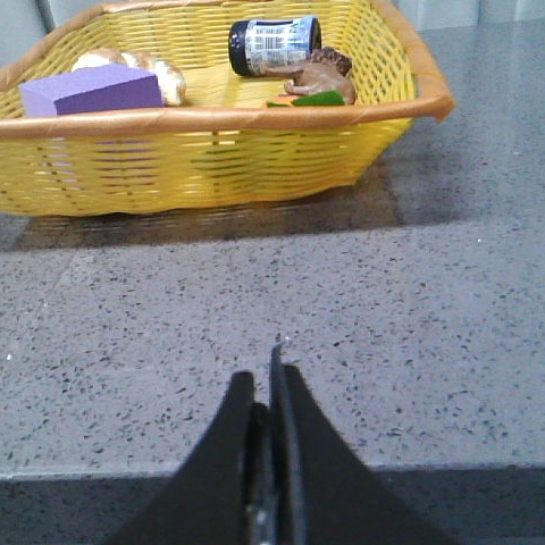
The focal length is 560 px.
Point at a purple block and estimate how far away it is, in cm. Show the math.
Location: (112, 85)
Edge pixels: (22, 94), (157, 83)
Size in pixels = √((157 − 22)² + (94 − 83)²) = 135 px
Physical size ≈ 7.5 cm
Depth = focal length × physical size ÷ size in pixels = 560 × 7.5 ÷ 135 = 31.1 cm
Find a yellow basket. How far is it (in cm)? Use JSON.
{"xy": [220, 150], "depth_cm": 26.6}
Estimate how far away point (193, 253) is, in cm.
29.1
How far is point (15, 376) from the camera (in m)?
0.224
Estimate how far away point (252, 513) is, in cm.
7.0
